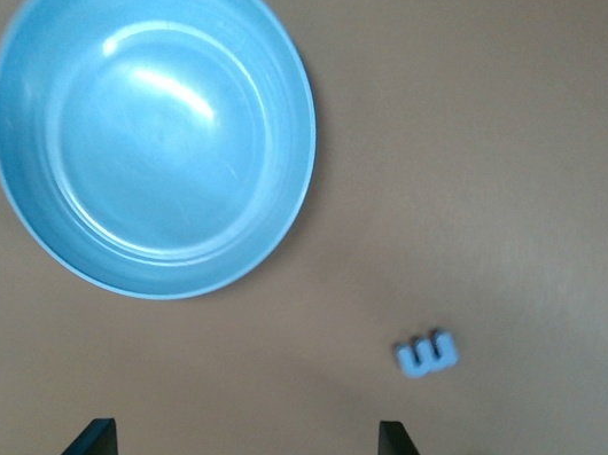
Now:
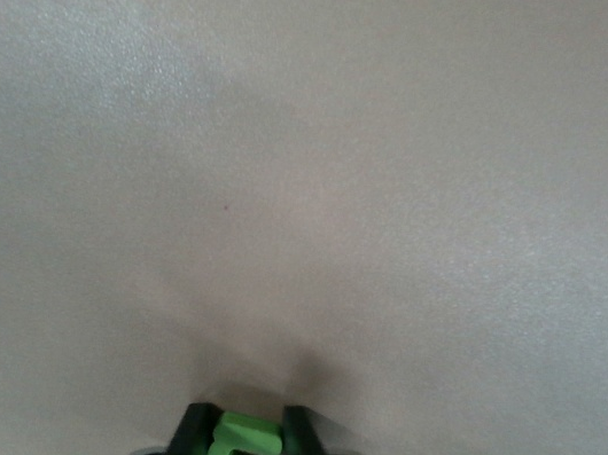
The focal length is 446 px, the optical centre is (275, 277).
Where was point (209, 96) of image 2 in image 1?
[476, 331]
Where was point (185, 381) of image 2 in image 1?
[443, 447]
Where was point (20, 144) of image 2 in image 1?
[383, 345]
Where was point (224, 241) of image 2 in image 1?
[472, 390]
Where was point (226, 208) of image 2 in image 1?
[476, 376]
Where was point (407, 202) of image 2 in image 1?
[558, 378]
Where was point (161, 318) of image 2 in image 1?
[437, 420]
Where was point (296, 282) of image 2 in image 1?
[503, 408]
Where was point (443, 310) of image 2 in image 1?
[567, 422]
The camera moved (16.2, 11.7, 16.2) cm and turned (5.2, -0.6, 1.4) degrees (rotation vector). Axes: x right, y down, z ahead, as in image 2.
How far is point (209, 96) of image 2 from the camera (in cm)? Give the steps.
Match in image 1: (476, 331)
Lens distortion: small
Without the rotation = (476, 331) rotated by (-5.2, 0.6, -1.4) degrees = (486, 368)
Disparity in x = 486 - 209 = 277 px
Pixels from centre = 486 - 275 = 211 px
Depth = (focal length · move right - pixels from centre · move ahead) / disparity = (446 · 16.2 - 211 · 16.2) / 277 = (7225.2 - 3418.2) / 277 = 3807 / 277 = 13.7 cm
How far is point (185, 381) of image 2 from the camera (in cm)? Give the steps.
Match in image 1: (443, 447)
Lens distortion: small
Without the rotation = (443, 447) rotated by (-5.2, 0.6, -1.4) degrees = (460, 492)
Disparity in x = 460 - 185 = 275 px
Pixels from centre = 460 - 275 = 185 px
Depth = (focal length · move right - pixels from centre · move ahead) / disparity = (446 · 16.2 - 185 · 16.2) / 275 = (7225.2 - 2997) / 275 = 4228.2 / 275 = 15.4 cm
